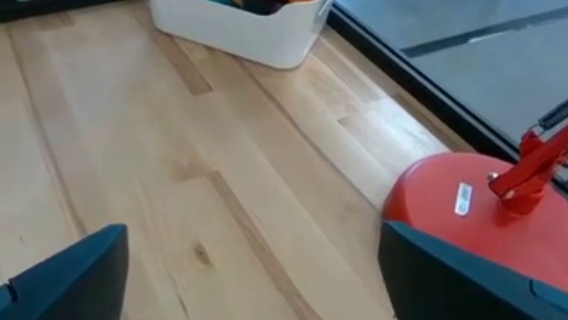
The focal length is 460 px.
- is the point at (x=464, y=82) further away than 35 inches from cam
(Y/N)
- Y
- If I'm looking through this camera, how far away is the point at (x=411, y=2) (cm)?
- 254.0 centimeters
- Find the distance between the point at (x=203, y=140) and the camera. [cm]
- 40.6 centimeters
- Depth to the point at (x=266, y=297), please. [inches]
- 12.3 inches
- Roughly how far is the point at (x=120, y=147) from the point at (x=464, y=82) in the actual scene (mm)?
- 1937 millimeters
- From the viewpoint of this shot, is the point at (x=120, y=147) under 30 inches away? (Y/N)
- Y
